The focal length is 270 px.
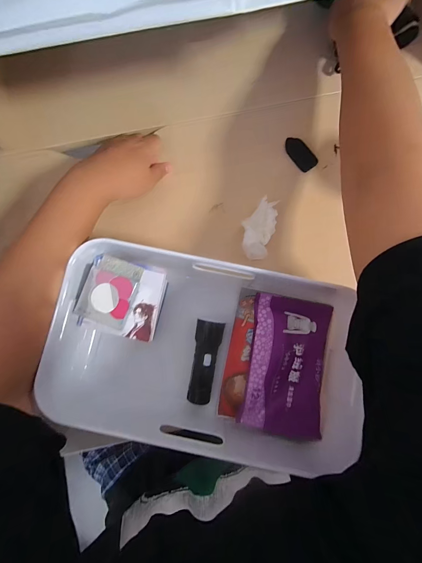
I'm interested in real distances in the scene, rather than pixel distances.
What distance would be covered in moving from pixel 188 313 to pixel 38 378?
0.553ft

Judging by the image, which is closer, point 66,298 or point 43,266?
point 43,266

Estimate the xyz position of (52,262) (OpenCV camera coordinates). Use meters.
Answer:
(-0.146, -0.017, 0.244)

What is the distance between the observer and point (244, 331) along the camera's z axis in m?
0.33

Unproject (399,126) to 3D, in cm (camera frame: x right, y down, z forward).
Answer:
(15.3, -12.6, 21.7)

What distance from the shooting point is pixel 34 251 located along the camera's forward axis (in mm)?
233

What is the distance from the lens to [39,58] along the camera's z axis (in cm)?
33.2

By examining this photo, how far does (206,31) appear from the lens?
38.7cm

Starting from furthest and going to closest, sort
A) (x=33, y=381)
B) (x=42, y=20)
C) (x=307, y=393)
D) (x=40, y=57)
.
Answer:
(x=40, y=57) → (x=307, y=393) → (x=33, y=381) → (x=42, y=20)

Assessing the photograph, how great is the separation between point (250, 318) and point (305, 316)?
65mm

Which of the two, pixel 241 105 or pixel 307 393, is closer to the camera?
pixel 307 393

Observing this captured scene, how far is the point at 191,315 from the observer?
1.119 feet

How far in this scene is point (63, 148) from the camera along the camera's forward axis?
35.2 centimetres

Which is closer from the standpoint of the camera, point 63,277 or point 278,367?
point 63,277

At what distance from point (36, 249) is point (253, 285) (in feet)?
0.75

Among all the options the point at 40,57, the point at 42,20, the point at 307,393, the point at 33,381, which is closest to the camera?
the point at 42,20

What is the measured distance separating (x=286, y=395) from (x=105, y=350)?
8.70 inches

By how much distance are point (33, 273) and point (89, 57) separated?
0.33 m

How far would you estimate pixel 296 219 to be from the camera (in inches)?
13.79

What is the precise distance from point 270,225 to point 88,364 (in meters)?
0.28

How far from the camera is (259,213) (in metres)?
0.33

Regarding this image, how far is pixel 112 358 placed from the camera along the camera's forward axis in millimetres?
326

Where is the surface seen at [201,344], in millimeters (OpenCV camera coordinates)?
(-11, 72, 306)
